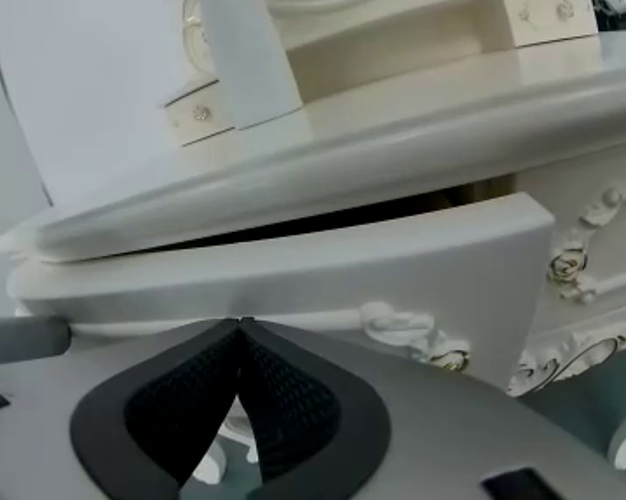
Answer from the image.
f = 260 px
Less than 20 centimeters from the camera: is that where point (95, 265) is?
yes

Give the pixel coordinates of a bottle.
I'd need a view that shows the bottle, and this one doesn't.

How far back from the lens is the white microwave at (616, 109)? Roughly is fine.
I can't answer that: there isn't a white microwave in the photo.

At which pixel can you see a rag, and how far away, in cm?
I can't see the rag here.

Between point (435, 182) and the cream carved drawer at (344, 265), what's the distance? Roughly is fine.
roughly 5 centimeters

